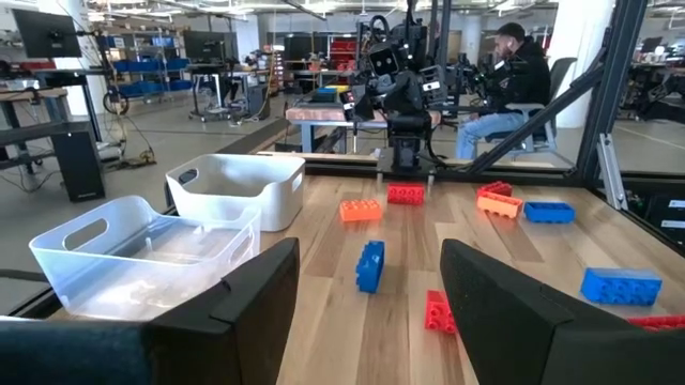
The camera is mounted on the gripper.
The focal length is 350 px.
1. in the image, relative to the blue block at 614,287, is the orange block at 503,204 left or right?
left
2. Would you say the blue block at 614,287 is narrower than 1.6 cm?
no
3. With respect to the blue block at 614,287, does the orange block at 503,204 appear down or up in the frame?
up
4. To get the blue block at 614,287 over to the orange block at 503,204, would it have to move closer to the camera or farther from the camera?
farther
